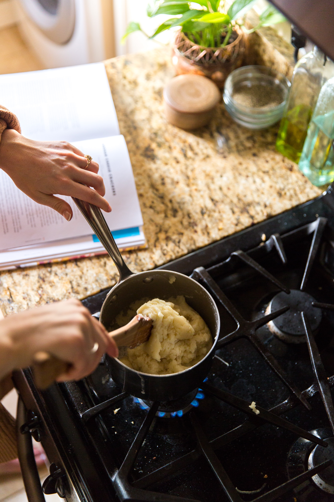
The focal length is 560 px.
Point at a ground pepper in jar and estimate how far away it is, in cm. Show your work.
Position in the image: (258, 96)
Opposite edges: (232, 95), (283, 97)
Size in pixels = √((283 − 232)² + (97 − 95)²) = 51 px
True size ≈ 10.4 cm
Depth = focal length × true size ÷ size in pixels = 560 × 10.4 ÷ 51 = 114.2 cm
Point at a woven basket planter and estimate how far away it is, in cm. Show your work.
Position in the image: (208, 58)
Opposite edges: (172, 57), (243, 58)
Size in pixels = √((243 − 172)² + (58 − 57)²) = 71 px
True size ≈ 14.3 cm
Depth = focal length × true size ÷ size in pixels = 560 × 14.3 ÷ 71 = 112.8 cm
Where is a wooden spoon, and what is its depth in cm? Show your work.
Position in the image: (120, 337)
Opposite edges: (34, 375), (152, 324)
Size in pixels = √((152 − 34)² + (375 − 324)²) = 129 px
True size ≈ 15.9 cm
Depth = focal length × true size ÷ size in pixels = 560 × 15.9 ÷ 129 = 69.0 cm
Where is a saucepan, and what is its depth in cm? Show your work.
Position in the image: (151, 290)
Opposite edges: (92, 205), (182, 396)
Size in pixels = √((182 − 92)² + (396 − 205)²) = 211 px
True size ≈ 30.4 cm
Depth = focal length × true size ÷ size in pixels = 560 × 30.4 ÷ 211 = 80.7 cm
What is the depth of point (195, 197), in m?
1.04
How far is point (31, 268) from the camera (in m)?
0.95
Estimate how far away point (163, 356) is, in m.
0.76
